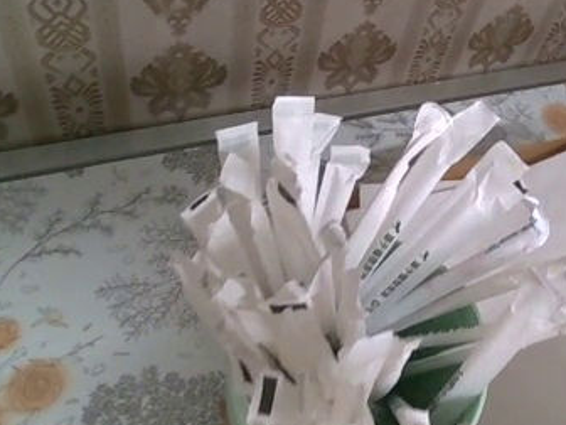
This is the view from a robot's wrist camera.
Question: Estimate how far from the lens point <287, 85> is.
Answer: about 536 mm

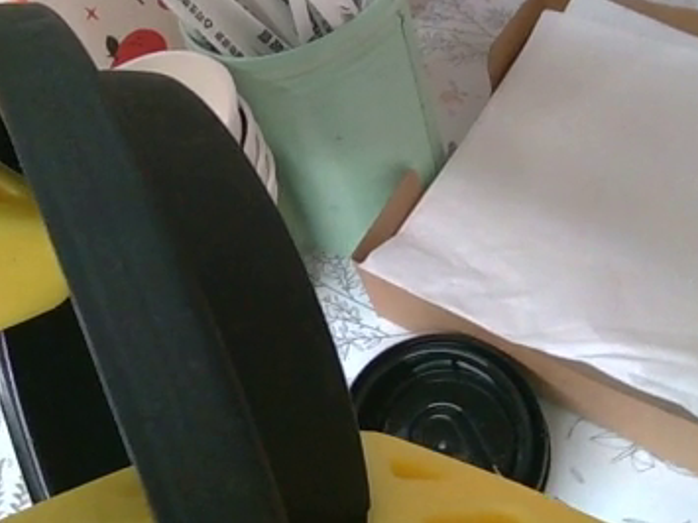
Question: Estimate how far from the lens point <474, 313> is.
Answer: about 344 mm

